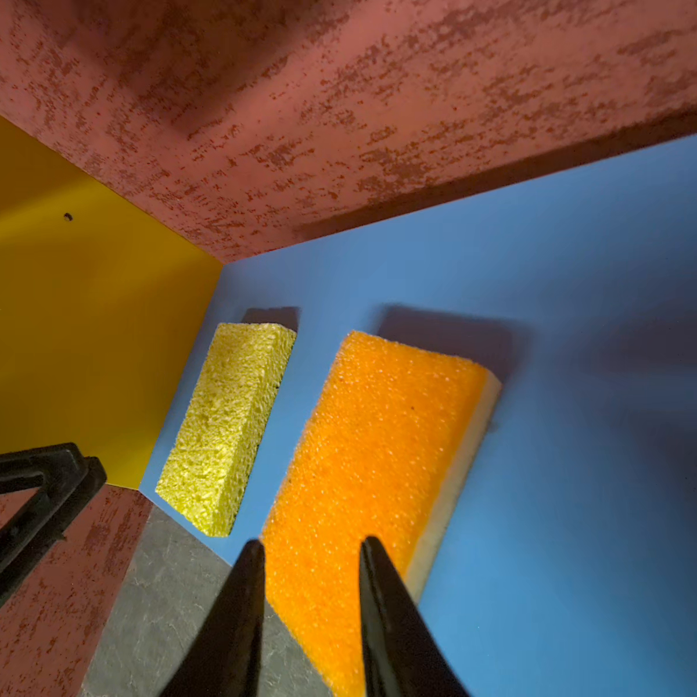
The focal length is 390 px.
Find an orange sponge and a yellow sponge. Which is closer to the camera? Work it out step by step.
Orange sponge: pixel (384, 456), depth ≈ 15.0 cm
Yellow sponge: pixel (205, 473), depth ≈ 23.9 cm
Compare the depths: 15.0 < 23.9
Closer: orange sponge
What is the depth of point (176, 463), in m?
0.265
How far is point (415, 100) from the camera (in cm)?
23.3
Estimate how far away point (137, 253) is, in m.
0.325
